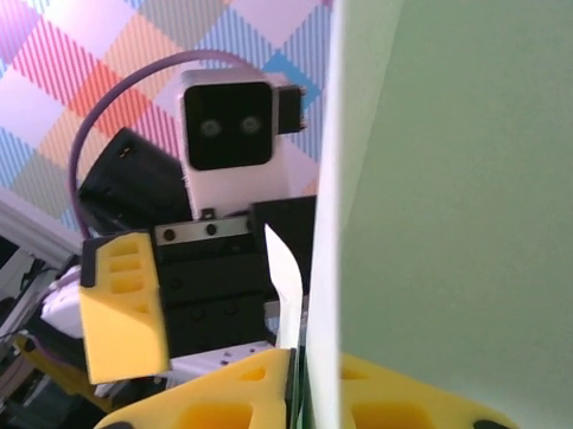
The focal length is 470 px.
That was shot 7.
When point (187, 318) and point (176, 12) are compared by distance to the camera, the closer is point (187, 318).
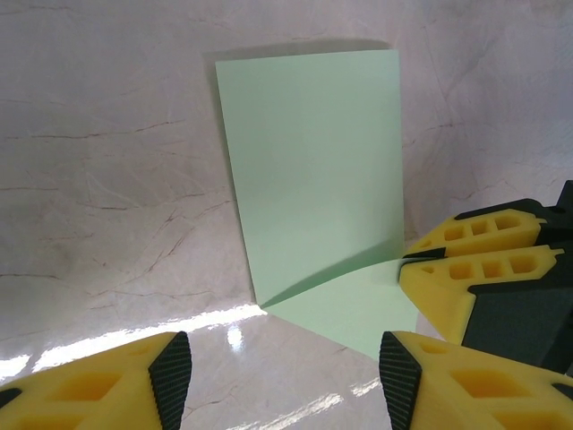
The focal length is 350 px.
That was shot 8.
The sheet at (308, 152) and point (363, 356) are 121 millimeters apart.
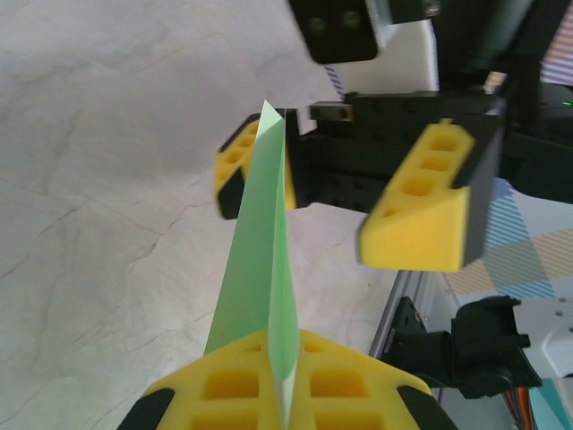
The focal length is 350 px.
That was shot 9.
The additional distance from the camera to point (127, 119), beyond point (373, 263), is 131 millimeters.
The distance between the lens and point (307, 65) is 525 millimeters.
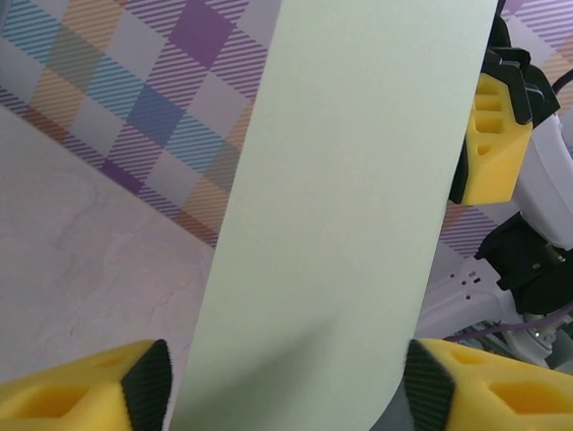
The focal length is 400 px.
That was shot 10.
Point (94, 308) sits 498 millimeters from the camera.
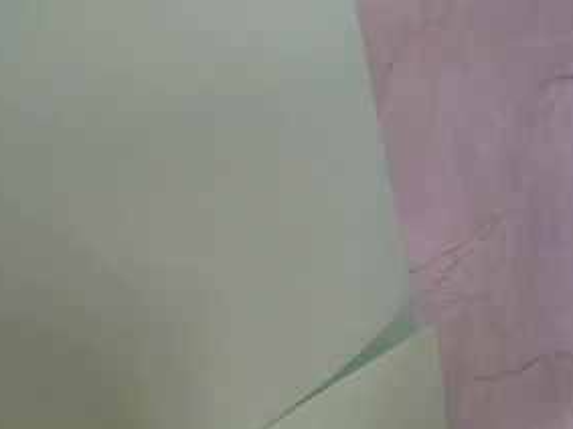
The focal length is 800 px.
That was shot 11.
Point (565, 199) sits 155 millimeters from the camera.
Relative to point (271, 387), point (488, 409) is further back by 39 millimeters.
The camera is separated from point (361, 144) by 113 millimeters.
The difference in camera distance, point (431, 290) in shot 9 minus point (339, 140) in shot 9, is 406 millimeters.
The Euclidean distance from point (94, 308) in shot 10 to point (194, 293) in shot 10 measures 163 millimeters.
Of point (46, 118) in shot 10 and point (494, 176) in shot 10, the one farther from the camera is point (46, 118) in shot 10.
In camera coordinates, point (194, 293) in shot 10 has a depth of 630 millimeters.
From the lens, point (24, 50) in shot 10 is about 724 millimeters away.
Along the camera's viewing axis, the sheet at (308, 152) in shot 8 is 152 millimeters out.
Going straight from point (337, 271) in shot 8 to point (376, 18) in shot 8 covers 121 millimeters.
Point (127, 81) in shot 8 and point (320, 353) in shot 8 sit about 147 millimeters from each other.
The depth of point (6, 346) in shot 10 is 404 millimeters.
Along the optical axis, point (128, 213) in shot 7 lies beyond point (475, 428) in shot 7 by 219 millimeters.
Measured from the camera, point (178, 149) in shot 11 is 90 millimeters away.
